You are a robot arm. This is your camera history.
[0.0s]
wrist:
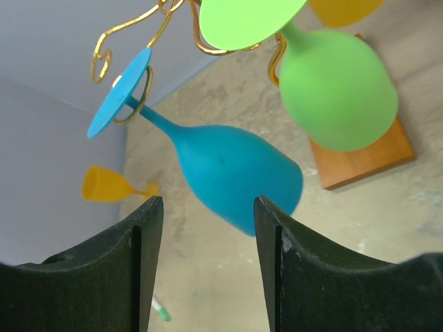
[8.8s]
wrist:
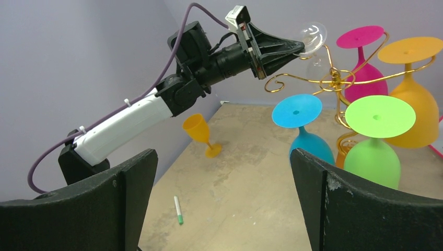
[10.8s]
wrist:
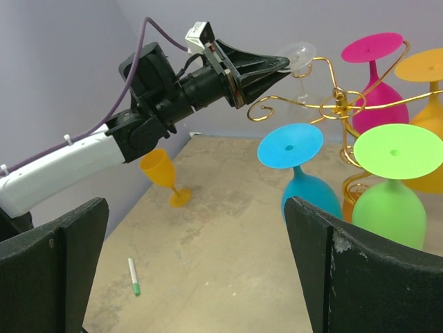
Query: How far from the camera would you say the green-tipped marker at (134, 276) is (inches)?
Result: Its depth is about 29.2 inches.
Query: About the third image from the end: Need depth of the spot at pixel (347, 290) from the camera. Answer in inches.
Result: The spot at pixel (347, 290) sits about 2.0 inches away.
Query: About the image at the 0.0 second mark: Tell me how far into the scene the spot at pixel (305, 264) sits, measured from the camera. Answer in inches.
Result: Close to 2.8 inches.
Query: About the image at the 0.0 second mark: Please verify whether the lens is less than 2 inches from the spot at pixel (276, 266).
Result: No.
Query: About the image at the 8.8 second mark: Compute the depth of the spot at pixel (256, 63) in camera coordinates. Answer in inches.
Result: I'd say 16.0 inches.
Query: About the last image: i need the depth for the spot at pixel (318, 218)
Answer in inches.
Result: Maybe 4.5 inches.
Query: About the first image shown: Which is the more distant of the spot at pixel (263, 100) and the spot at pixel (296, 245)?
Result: That would be the spot at pixel (263, 100).
